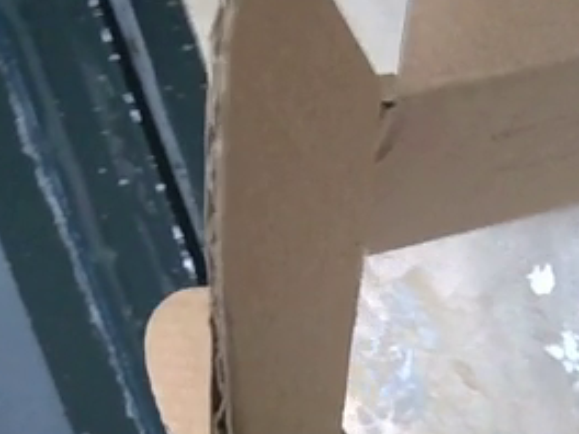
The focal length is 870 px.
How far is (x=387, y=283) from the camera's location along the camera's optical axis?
33.3cm

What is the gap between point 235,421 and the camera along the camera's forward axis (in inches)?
3.18

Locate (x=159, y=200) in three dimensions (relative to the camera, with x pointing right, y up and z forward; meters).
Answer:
(-0.057, 0.006, 0.384)

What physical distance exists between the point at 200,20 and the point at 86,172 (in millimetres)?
91

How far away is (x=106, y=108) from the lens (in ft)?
1.272

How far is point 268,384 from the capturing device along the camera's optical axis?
8.5cm

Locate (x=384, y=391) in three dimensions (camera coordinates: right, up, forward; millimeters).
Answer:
(39, -70, 343)

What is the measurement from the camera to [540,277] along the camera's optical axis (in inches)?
11.78

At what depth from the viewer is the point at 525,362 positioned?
1.011 ft

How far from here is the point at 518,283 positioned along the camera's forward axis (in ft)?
0.997

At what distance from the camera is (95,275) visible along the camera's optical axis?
0.411 m

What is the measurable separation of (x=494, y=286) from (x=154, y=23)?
0.579 feet

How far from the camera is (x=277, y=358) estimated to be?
0.086 meters

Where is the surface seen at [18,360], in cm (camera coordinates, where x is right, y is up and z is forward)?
(-14.2, -7.5, 45.1)
